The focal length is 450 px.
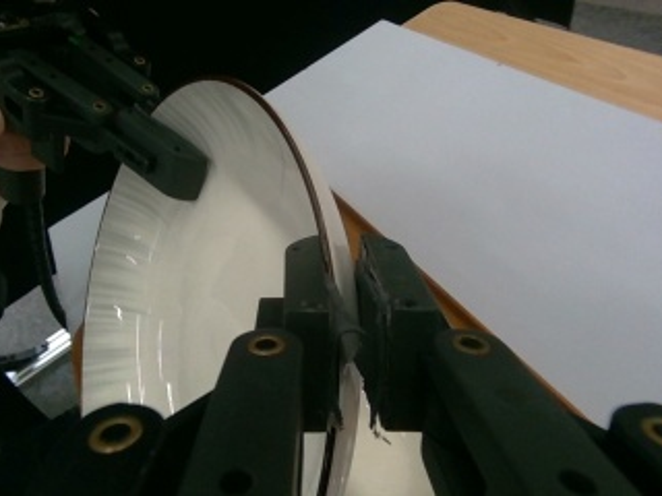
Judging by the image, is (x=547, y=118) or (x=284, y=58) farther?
(x=284, y=58)

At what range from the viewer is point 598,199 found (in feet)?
1.09

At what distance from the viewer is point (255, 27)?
3.103 feet

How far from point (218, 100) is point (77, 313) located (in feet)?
1.12

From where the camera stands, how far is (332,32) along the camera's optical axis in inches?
40.56

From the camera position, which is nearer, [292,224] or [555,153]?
[292,224]

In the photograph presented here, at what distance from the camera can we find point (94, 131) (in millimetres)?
176

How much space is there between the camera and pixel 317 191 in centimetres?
10.5

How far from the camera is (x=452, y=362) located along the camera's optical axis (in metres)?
0.07

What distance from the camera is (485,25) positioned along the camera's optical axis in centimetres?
54.6

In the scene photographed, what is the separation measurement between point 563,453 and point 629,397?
0.823ft

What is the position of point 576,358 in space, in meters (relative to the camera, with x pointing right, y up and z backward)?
(0.143, -0.065, -0.270)

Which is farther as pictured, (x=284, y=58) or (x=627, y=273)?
(x=284, y=58)

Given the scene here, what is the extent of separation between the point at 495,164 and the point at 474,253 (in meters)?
0.09

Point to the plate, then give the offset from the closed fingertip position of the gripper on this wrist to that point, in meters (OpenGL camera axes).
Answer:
(197, 257), offset (-0.060, 0.002, -0.081)

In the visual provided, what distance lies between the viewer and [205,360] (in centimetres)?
18.9

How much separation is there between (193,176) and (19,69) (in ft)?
0.27

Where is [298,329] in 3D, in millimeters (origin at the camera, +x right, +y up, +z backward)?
(-5, -13, -74)
